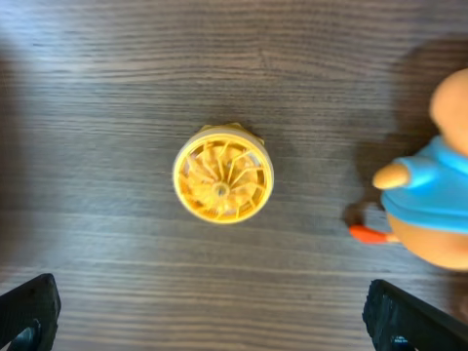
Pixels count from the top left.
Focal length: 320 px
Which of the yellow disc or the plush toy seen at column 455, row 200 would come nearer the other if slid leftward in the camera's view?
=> the plush toy
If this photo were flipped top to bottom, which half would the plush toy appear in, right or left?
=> right
